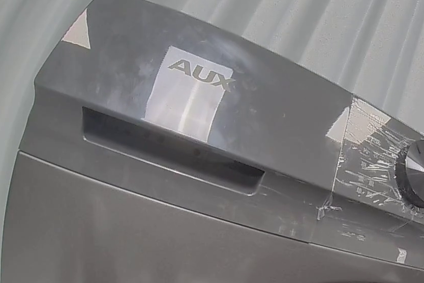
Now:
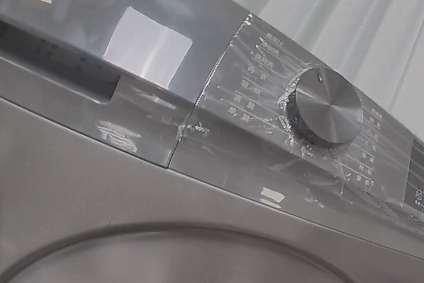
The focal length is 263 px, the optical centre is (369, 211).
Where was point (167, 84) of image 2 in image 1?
[306, 176]
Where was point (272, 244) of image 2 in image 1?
out of view
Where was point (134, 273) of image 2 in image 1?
out of view
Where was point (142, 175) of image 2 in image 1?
[290, 251]
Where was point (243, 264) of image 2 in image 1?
out of view
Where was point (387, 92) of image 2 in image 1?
out of view
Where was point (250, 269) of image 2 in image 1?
out of view
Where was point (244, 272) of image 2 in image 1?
out of view
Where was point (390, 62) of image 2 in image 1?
out of view
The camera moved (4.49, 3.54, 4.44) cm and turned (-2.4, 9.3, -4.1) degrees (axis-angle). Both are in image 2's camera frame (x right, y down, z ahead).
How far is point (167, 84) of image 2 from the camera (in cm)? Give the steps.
In image 1: (306, 176)
Lens distortion: too large to triangulate
Depth ≈ 11.4 cm
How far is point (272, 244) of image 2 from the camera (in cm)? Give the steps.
In image 1: out of view, so can't triangulate
Depth ≈ 18.4 cm
